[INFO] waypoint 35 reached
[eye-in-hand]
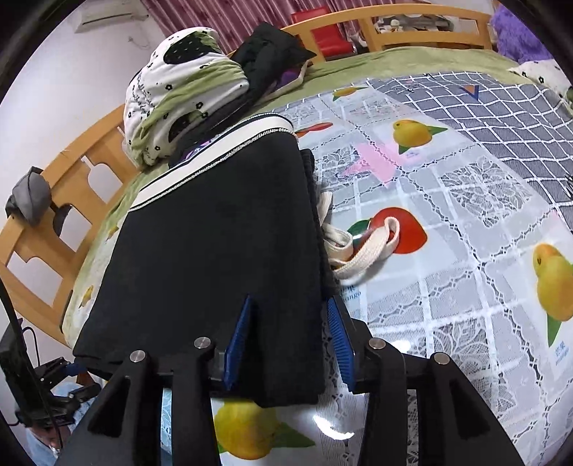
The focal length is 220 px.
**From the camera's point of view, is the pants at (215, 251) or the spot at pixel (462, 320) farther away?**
the pants at (215, 251)

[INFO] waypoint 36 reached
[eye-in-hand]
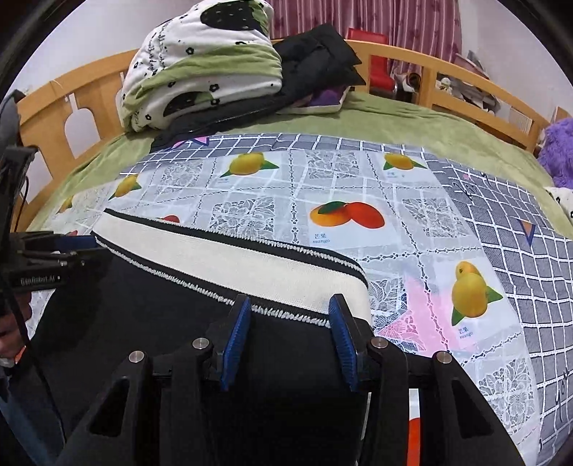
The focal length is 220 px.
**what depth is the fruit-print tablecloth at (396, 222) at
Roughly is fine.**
~23 centimetres

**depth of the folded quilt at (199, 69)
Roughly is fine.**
~41 centimetres

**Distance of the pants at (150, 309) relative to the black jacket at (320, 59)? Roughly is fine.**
~66 centimetres

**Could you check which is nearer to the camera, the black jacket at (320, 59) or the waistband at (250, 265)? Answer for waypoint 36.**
the waistband

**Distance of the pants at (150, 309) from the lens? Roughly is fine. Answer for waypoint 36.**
~13 centimetres

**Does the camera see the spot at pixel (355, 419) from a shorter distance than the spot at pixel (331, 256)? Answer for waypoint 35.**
yes

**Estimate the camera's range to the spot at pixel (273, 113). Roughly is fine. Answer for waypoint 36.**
~54 centimetres

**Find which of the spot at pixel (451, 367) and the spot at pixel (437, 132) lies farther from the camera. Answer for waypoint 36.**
the spot at pixel (437, 132)

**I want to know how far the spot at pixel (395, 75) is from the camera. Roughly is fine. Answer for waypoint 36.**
~128 centimetres

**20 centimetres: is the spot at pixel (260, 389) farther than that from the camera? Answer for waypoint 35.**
no

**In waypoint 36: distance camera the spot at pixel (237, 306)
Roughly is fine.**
~10 centimetres

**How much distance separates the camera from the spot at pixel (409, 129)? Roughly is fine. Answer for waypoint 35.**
~24 centimetres

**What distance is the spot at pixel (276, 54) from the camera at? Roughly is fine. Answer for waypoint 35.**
~56 centimetres

